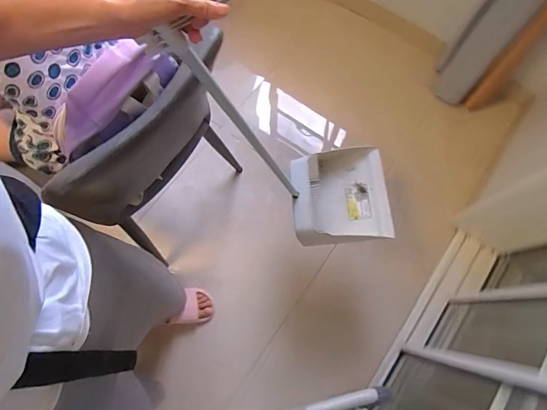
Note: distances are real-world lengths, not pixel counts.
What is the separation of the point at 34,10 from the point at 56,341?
0.344 m

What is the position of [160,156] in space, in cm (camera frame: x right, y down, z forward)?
(-22.6, -9.9, 76.0)

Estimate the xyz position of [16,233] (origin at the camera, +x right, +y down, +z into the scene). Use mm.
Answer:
(-203, 22, 304)

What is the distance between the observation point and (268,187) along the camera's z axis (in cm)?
133.1

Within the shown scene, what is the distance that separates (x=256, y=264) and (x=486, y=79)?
1.064 meters

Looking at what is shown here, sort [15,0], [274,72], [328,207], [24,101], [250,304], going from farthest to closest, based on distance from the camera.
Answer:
1. [274,72]
2. [250,304]
3. [328,207]
4. [24,101]
5. [15,0]

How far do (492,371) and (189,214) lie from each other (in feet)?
3.072

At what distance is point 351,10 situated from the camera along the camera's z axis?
149.8cm

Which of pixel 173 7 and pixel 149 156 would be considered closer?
pixel 173 7

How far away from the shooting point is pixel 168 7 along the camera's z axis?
39.0 centimetres

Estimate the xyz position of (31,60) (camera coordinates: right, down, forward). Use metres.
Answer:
(-0.429, -0.256, 0.656)

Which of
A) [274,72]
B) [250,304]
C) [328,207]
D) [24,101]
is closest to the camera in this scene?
[24,101]

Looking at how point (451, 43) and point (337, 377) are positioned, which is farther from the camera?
point (451, 43)

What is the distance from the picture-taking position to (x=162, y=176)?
0.933m

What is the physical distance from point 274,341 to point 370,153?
663 millimetres

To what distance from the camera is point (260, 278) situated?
131.3cm

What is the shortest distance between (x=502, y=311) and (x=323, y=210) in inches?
21.26

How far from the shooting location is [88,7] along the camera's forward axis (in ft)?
1.235

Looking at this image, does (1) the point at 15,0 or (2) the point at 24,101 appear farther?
(2) the point at 24,101

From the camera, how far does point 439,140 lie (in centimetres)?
161.2

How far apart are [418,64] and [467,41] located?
0.660 ft

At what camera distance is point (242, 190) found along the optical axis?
133.9cm

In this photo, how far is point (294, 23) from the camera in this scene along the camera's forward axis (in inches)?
65.33
